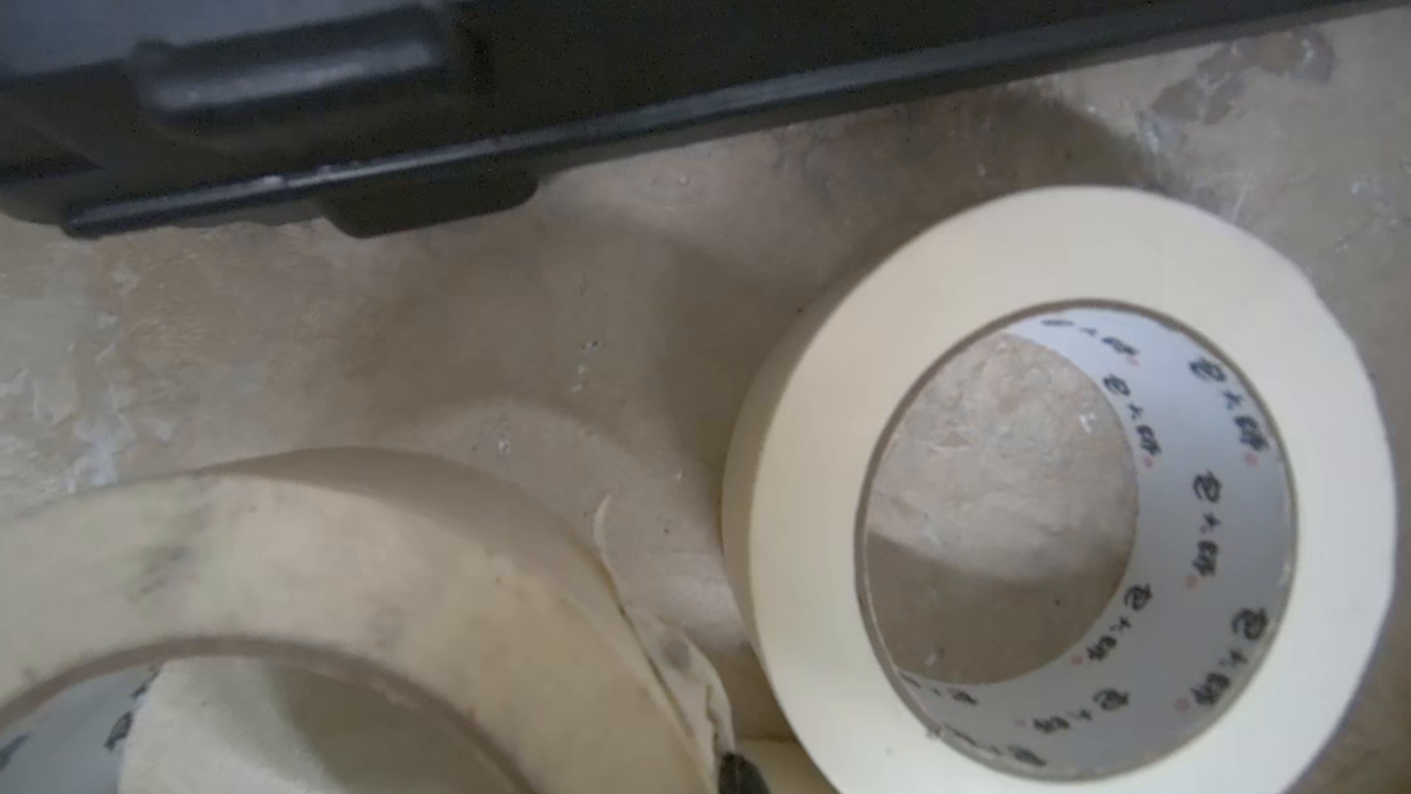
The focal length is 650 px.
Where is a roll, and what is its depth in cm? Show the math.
Pixel: (1064, 777)
Edges: (772, 687), (1371, 387)
Apparent size = sqrt((1371 - 772)**2 + (687 - 387)**2) = 670 px
Physical size ~ 11.7 cm
Distance = focal length * physical size / apparent size = 650 * 11.7 / 670 = 11.4 cm
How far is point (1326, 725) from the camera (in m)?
0.118
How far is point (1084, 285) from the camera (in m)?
0.114
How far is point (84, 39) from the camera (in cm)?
7.3
